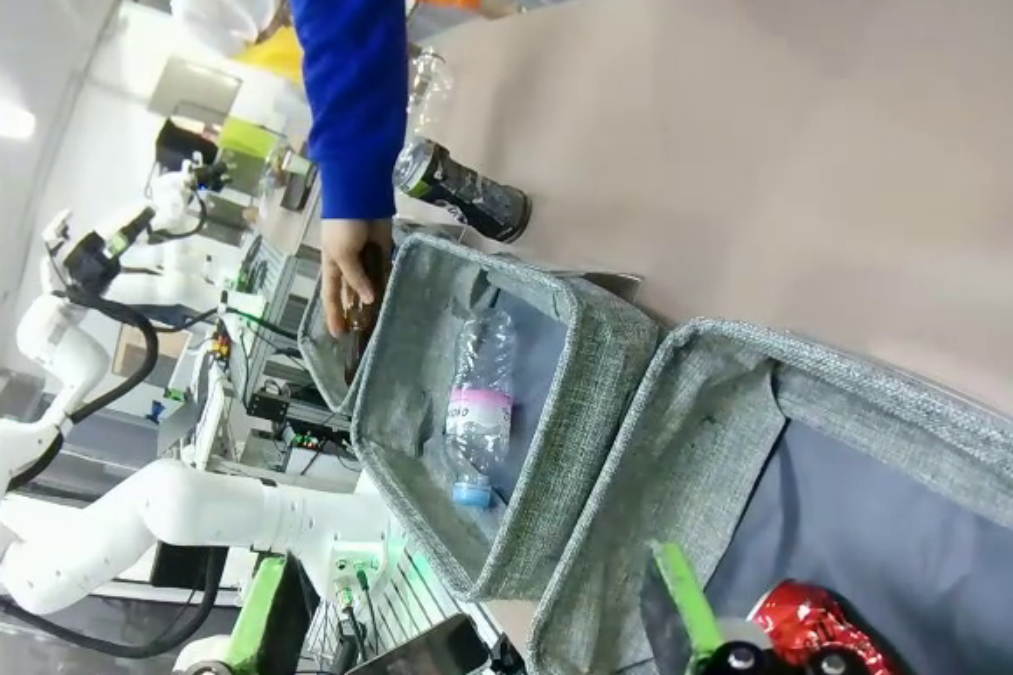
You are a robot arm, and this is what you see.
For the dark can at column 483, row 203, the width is 0.046 m.
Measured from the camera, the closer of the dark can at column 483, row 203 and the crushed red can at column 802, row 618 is the crushed red can.
